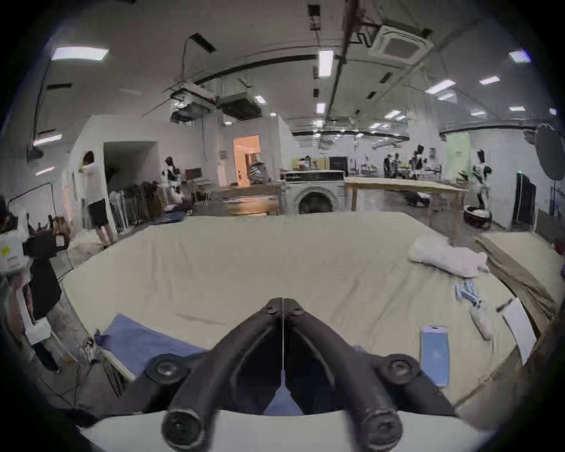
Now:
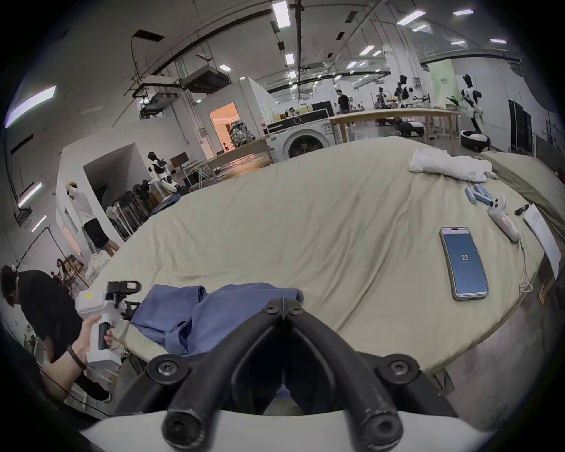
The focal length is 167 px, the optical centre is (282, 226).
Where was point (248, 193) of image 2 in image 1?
[254, 243]
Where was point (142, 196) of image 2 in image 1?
[148, 195]
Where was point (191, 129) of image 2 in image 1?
[212, 147]
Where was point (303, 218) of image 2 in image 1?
[304, 291]
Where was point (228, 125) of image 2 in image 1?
[247, 155]
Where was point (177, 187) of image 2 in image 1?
[183, 200]
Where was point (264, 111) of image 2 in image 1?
[284, 153]
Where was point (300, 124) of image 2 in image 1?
[316, 180]
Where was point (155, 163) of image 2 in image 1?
[170, 169]
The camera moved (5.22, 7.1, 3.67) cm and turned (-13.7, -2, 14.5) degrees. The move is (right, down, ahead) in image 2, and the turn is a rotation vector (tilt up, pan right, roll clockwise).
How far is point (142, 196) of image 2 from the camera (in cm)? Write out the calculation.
In image 1: (148, 195)
Lens distortion: too large to triangulate
Depth by eye ≈ 369.2 cm
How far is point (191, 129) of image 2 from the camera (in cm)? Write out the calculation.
In image 1: (212, 147)
Lens distortion: too large to triangulate
Depth by eye ≈ 496.1 cm
